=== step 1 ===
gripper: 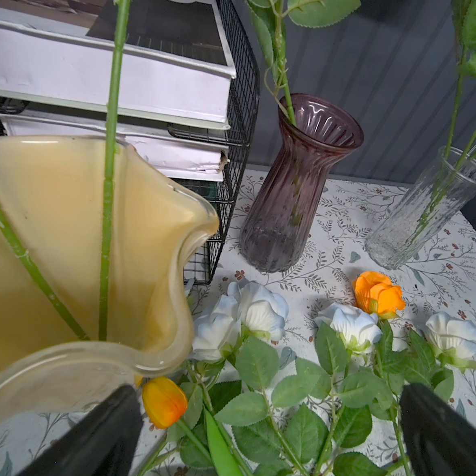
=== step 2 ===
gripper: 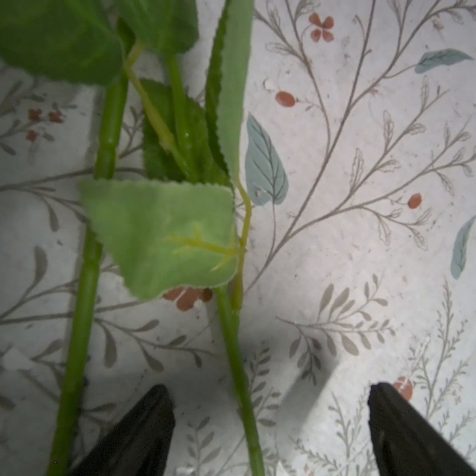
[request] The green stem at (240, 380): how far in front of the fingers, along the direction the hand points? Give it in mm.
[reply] 8 millimeters
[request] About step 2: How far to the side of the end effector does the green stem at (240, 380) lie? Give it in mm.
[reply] left 10 millimeters
